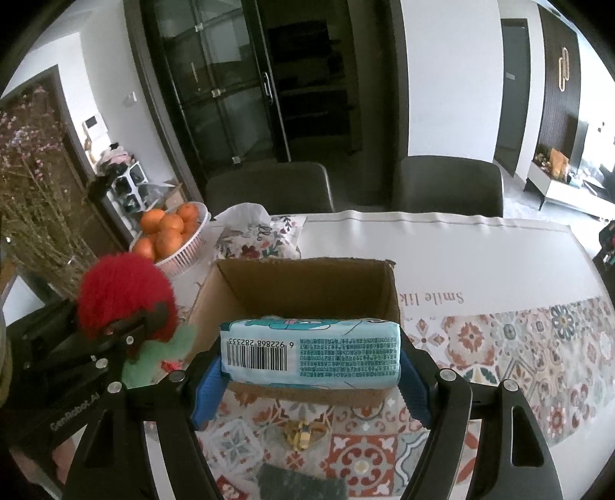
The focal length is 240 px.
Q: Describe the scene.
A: A gripper with blue pads holds a light-blue pack with a barcode above an open cardboard box on a dining table. The table has a patterned cloth and a basket of orange fruit, with two dark chairs on the far side. Behind them are a glass-doored cabinet and a bright room.
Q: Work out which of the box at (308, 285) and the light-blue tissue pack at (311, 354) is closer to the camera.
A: light-blue tissue pack
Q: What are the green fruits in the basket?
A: The fruits in the basket are orange, not green, and look like oranges or tangerines.
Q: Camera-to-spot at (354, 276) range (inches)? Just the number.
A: 11.6
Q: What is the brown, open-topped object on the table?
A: A cardboard box
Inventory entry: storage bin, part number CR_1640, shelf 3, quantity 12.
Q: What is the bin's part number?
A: CR_1640
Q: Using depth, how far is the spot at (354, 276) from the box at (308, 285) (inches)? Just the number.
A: 2.6
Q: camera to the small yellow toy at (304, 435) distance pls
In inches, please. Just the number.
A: 10.0
